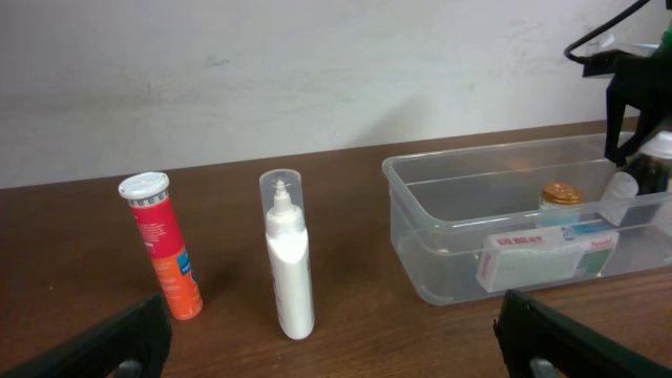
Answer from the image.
Between the white cap seen at [143, 185] and the white bottle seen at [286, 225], the one farther from the gripper's fingertips is the white cap.
Since the white bottle won't move, the container seen at [465, 190] must go to the left in the image to meet it.
toward the white cap seen at [143, 185], the camera-relative depth direction for the container seen at [465, 190]: closer
